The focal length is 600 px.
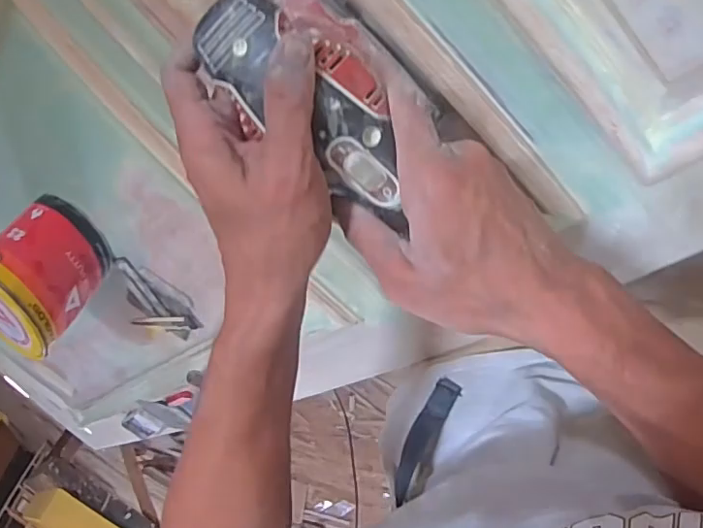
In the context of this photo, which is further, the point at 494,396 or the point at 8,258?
the point at 8,258

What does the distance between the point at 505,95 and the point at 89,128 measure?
0.493 metres

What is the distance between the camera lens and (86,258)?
2.323 ft

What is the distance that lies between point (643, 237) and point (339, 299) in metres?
0.313

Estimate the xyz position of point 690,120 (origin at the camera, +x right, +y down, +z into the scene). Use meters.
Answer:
(0.243, -0.100, 0.371)

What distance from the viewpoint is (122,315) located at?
0.870 metres

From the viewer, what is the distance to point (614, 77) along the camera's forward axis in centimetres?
37.3

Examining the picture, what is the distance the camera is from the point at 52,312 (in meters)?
0.672

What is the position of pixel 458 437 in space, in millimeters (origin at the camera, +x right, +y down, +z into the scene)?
(99, 172, 564)

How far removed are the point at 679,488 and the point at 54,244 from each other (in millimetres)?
703

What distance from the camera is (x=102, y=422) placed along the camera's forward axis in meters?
1.350

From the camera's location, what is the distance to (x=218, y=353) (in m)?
0.337

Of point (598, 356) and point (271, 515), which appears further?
point (271, 515)

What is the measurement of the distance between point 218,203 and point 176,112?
0.057 metres

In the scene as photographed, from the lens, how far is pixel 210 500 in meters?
0.373

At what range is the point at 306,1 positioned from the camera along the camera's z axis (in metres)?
0.360

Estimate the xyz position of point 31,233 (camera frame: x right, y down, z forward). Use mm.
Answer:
(-408, -25, 677)

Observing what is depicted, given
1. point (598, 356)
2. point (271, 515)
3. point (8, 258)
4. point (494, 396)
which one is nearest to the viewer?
point (598, 356)

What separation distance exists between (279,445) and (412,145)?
0.700 ft

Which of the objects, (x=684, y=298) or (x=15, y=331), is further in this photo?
(x=15, y=331)

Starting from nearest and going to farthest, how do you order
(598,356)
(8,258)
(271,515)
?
(598,356)
(271,515)
(8,258)

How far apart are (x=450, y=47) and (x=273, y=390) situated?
0.256 metres

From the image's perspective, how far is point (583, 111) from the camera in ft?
1.297
